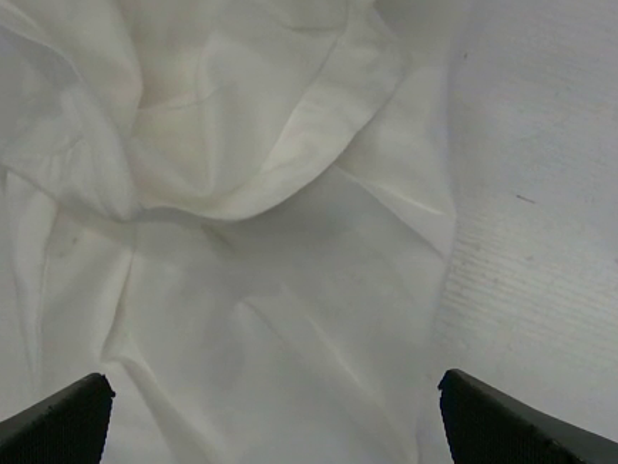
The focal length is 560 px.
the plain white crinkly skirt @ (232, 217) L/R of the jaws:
Left.
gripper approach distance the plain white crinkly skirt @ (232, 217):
9 cm.
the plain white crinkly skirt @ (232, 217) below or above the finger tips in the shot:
Above.
